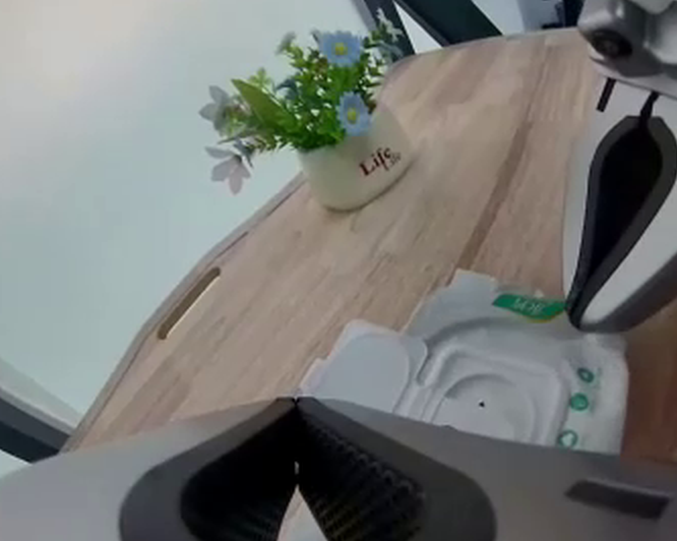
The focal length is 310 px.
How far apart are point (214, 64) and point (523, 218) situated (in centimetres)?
76.0

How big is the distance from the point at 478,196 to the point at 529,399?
7.65 inches

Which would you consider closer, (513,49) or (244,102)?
(244,102)

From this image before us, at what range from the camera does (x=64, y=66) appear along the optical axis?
15.60 inches

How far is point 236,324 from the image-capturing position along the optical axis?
1.001ft

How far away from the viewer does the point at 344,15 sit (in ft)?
2.853

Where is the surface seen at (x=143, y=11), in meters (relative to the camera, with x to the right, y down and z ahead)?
(-0.422, -0.589, 0.469)

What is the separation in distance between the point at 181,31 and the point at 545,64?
74.7 centimetres

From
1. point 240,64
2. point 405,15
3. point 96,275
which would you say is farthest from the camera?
point 405,15

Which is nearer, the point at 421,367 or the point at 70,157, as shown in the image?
the point at 421,367

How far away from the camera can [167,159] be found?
2.006 feet

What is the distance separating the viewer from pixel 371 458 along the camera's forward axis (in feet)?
0.223

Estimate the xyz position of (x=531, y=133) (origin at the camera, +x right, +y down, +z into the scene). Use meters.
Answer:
(0.207, -0.141, 0.286)

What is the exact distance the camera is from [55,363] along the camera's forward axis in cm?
52.9

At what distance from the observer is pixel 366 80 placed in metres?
0.294

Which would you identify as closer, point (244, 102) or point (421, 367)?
point (421, 367)

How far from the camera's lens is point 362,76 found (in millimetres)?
285

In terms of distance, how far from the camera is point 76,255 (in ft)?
1.705

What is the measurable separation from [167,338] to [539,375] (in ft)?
1.228

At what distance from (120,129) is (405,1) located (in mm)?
659

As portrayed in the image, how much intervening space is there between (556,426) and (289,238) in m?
0.309

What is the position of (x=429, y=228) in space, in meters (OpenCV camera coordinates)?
(0.082, -0.037, 0.272)

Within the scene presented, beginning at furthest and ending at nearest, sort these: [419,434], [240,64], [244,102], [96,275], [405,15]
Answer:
1. [405,15]
2. [240,64]
3. [96,275]
4. [244,102]
5. [419,434]
